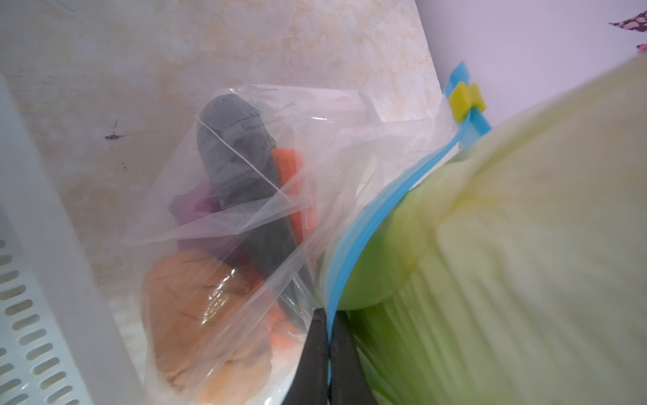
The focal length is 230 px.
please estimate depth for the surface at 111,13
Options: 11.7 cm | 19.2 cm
19.2 cm

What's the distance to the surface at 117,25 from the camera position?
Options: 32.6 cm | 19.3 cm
19.3 cm

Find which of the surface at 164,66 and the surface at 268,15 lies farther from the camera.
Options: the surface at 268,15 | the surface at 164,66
the surface at 268,15

